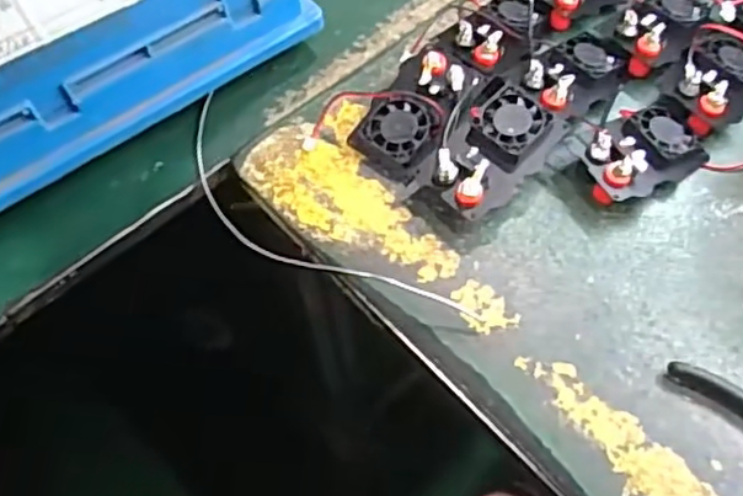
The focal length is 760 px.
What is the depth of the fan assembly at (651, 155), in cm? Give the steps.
Endpoints: (590, 194), (701, 143)
Real size ~ 8.0 cm
Size in the image = sqrt((701 - 590)**2 + (194 - 143)**2) = 122 px
Depth = focal length * real size / size in the image = 760 * 8.0 / 122 = 49.8 cm
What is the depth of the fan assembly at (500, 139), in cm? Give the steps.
Endpoints: (539, 95), (441, 204)
Real size ~ 9.3 cm
Size in the image = sqrt((539 - 441)**2 + (204 - 95)**2) = 147 px
Depth = focal length * real size / size in the image = 760 * 9.3 / 147 = 48.1 cm
